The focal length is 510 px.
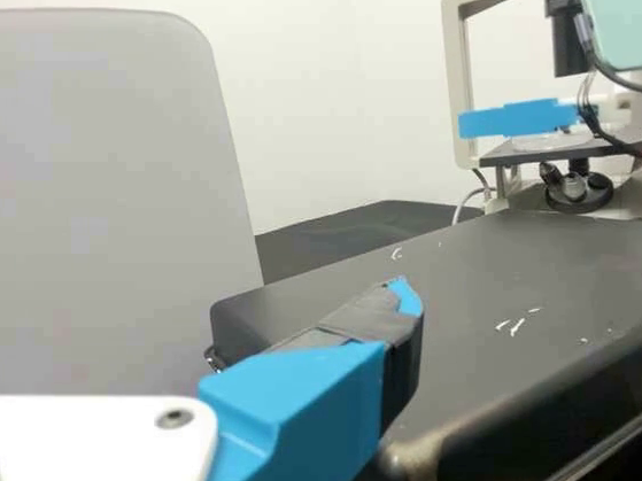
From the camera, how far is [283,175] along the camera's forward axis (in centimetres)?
139.4

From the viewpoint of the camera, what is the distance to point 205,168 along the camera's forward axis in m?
0.46

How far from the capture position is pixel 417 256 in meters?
0.47

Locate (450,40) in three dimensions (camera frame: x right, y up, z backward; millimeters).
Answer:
(176, 271, -699)

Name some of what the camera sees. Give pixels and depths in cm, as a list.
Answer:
- black case [512, 293]: 34.8 cm

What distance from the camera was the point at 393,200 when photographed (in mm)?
1514

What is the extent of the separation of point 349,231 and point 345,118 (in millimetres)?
395

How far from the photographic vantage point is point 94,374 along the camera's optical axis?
416 millimetres

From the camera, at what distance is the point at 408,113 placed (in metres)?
1.39

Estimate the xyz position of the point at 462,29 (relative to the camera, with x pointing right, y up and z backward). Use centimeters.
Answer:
(18.8, 28.1, -68.6)

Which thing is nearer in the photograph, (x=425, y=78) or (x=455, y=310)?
(x=455, y=310)

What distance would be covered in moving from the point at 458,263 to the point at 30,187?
1.102 ft

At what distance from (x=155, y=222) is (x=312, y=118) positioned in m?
1.04

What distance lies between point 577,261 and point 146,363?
1.156 feet

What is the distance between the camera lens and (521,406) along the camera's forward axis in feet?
0.76

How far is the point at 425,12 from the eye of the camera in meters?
1.27

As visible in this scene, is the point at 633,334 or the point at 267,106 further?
the point at 267,106

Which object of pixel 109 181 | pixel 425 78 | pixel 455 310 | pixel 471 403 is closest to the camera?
pixel 471 403
